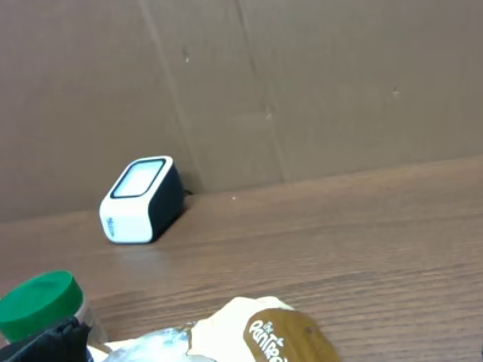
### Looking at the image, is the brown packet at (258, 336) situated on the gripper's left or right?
left

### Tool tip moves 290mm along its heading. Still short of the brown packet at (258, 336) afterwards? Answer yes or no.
no

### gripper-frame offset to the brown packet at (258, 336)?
29mm to the left, then 158mm down, then 161mm forward

